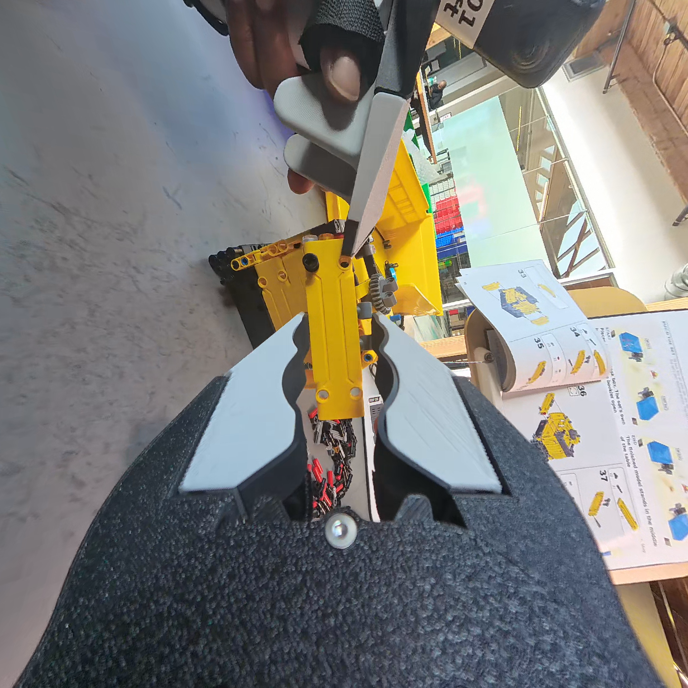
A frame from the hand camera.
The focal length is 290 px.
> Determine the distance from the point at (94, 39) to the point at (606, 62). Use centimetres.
approximately 678.1 centimetres
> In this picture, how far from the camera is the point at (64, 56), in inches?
approximately 5.5 inches
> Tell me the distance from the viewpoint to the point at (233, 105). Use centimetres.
approximately 25.3 centimetres
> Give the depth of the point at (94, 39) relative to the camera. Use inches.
approximately 6.1 inches
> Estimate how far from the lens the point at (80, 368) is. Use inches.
approximately 5.0 inches
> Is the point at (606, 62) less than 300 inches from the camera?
yep
